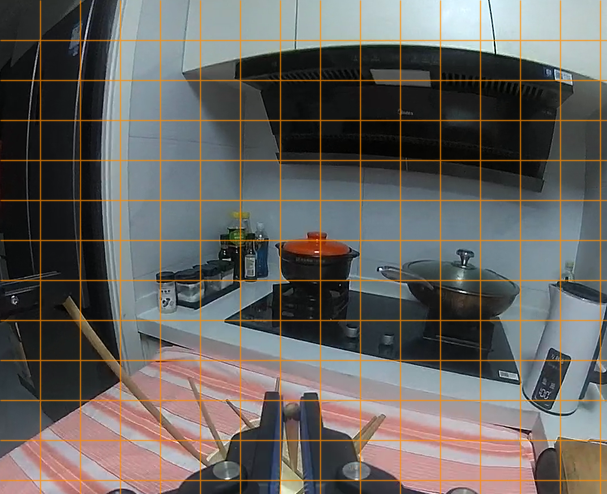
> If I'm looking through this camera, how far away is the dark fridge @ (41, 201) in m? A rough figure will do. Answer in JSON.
{"estimate_m": 0.96}
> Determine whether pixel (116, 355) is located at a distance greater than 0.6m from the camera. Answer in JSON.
{"estimate": true}
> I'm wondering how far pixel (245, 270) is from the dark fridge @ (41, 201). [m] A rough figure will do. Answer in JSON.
{"estimate_m": 0.81}
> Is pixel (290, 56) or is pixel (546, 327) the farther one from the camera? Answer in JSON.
{"estimate": "pixel (290, 56)"}
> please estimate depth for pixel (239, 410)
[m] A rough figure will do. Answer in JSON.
{"estimate_m": 0.59}
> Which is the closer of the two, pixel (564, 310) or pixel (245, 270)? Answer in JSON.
{"estimate": "pixel (564, 310)"}
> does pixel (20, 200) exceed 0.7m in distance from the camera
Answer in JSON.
{"estimate": true}
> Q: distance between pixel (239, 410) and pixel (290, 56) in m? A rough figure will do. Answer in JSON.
{"estimate_m": 0.86}
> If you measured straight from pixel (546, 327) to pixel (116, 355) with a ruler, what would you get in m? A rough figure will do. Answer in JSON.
{"estimate_m": 1.08}
